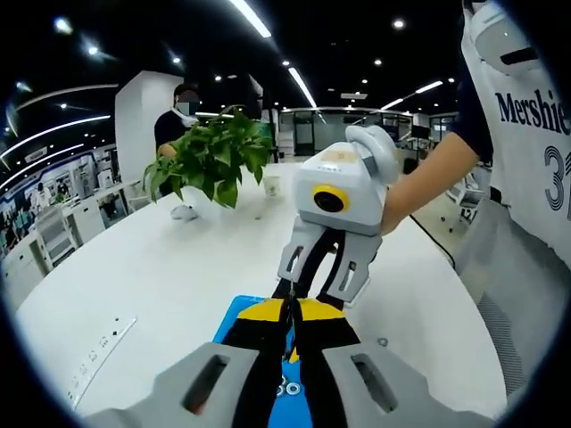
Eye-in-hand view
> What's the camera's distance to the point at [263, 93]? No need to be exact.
Approximately 167 cm.
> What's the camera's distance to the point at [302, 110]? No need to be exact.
Approximately 517 cm.
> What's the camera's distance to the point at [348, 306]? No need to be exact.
Approximately 13 cm.
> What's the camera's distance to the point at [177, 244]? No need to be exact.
Approximately 44 cm.
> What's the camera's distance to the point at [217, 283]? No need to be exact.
Approximately 31 cm.
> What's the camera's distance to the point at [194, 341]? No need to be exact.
Approximately 19 cm.
